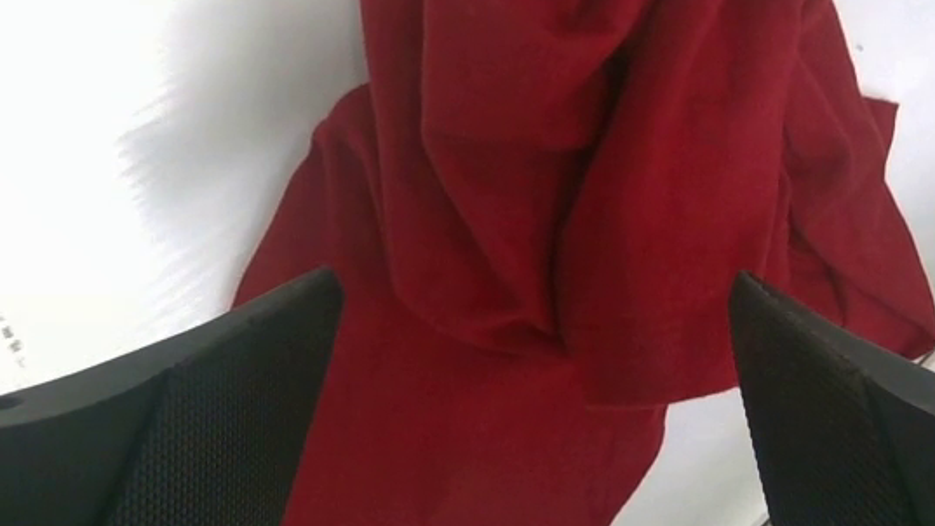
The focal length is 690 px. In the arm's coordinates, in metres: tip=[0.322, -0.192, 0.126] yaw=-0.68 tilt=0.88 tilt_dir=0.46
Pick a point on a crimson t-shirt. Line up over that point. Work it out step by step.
Crimson t-shirt: pixel (575, 131)
Going straight down, the gripper lands at: (442, 240)
Gap right in the picture ≈ 0.040 m
Gap up in the picture ≈ 0.033 m
Picture right, in the arm's axes = (cos(yaw), sin(yaw)) = (cos(-0.68), sin(-0.68)) = (0.778, -0.629)
Picture up, in the arm's axes = (-sin(yaw), cos(yaw)) = (0.629, 0.778)
Move = gap right × picture right + gap up × picture up = 0.040 × (0.778, -0.629) + 0.033 × (0.629, 0.778) = (0.052, 0.001) m
Target = tip + move = (0.322, -0.192) + (0.052, 0.001) = (0.374, -0.191) m
Length of the move = √(0.052² + 0.001²) = 0.052 m
Already lined up (within 0.02 m)? 0.052 ≥ 0.02, so no
